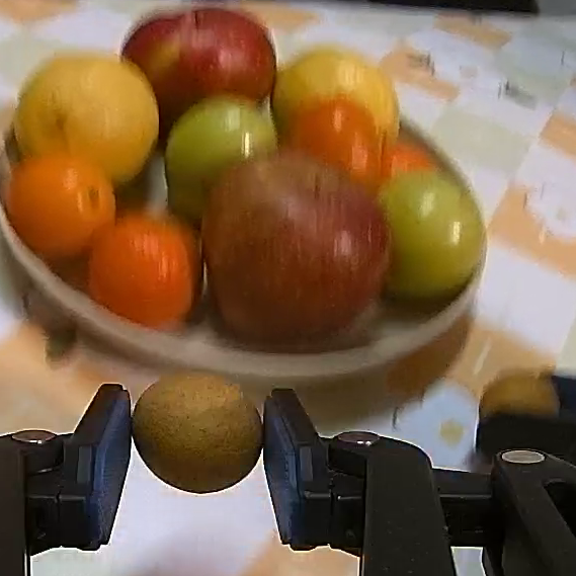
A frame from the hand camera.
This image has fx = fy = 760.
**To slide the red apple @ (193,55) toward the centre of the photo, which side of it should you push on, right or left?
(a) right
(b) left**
(b) left

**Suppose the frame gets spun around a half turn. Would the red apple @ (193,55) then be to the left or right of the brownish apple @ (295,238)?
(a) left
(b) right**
(b) right

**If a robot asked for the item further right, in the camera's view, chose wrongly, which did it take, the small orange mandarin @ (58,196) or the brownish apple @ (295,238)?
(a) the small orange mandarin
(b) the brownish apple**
(a) the small orange mandarin

